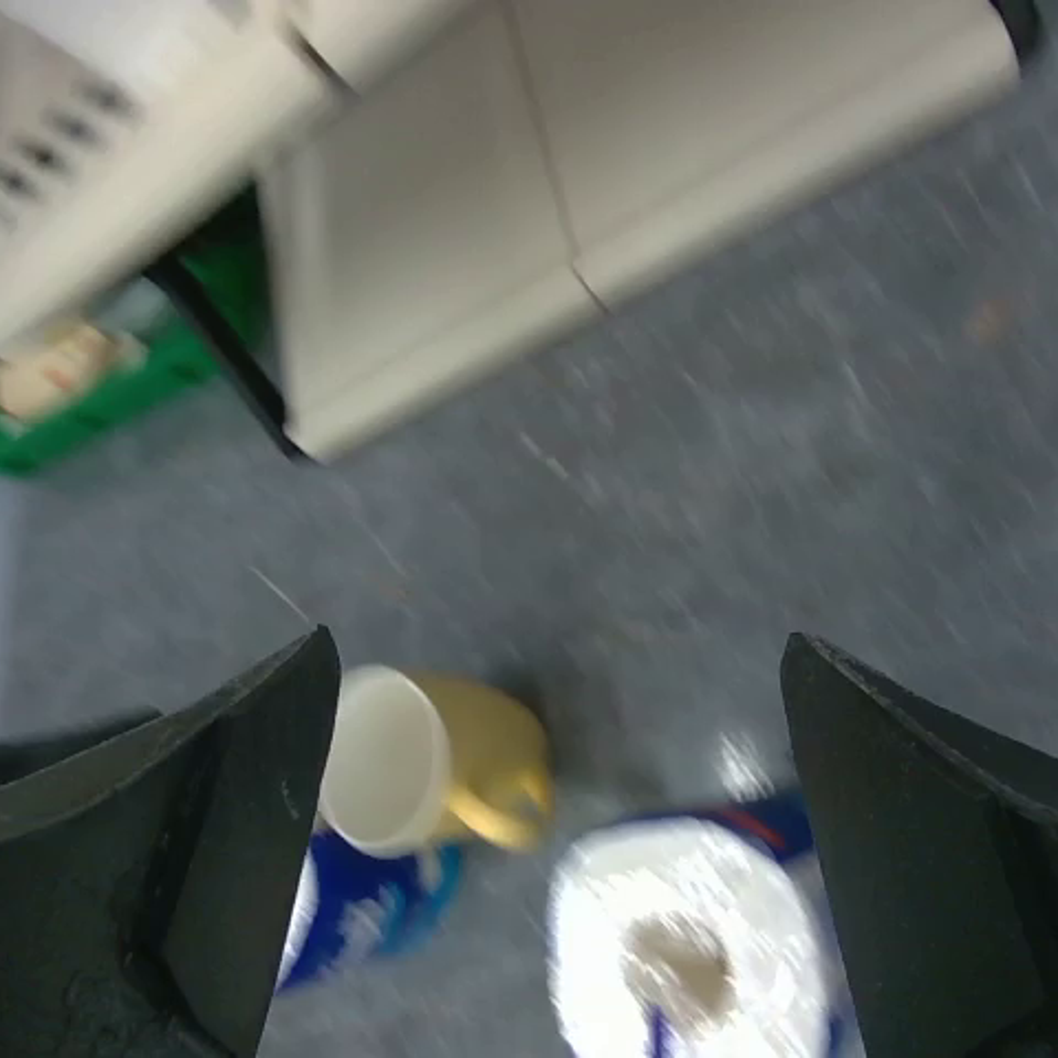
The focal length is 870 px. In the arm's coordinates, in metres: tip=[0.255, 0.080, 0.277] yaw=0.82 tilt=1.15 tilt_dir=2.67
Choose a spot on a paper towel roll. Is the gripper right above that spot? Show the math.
Paper towel roll: at (673, 920)
Spot straight below the gripper: (883, 684)
Offset right in the image ≈ -0.054 m
Offset up in the image ≈ -0.082 m
Image right, in the arm's axes = (cos(yaw), sin(yaw)) = (cos(0.82), sin(0.82)) = (0.682, 0.731)
Image up, in the arm's axes = (-sin(yaw), cos(yaw)) = (-0.731, 0.682)
Move = offset right * image right + offset up * image up = -0.054 * (0.682, 0.731) + (-0.082) * (-0.731, 0.682) = (0.023, -0.095) m
Goal = tip + move = (0.255, 0.080) + (0.023, -0.095) = (0.278, -0.015) m
Length of the move = sqrt(0.023^2 + (-0.095)^2) = 0.098 m
Lined up (within 0.02 m)? 0.098 >= 0.02, so no
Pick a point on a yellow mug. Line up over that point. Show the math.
Yellow mug: at (437, 759)
Spot straight below the gripper: (883, 684)
Offset right in the image ≈ -0.165 m
Offset up in the image ≈ -0.031 m
Image right, in the arm's axes = (cos(yaw), sin(yaw)) = (cos(0.82), sin(0.82)) = (0.682, 0.731)
Image up, in the arm's axes = (-sin(yaw), cos(yaw)) = (-0.731, 0.682)
Move = offset right * image right + offset up * image up = -0.165 * (0.682, 0.731) + (-0.031) * (-0.731, 0.682) = (-0.090, -0.142) m
Goal = tip + move = (0.255, 0.080) + (-0.090, -0.142) = (0.165, -0.062) m
Length of the move = sqrt((-0.090)^2 + (-0.142)^2) = 0.168 m
Lined up already (within 0.02 m)? 0.168 >= 0.02, so no
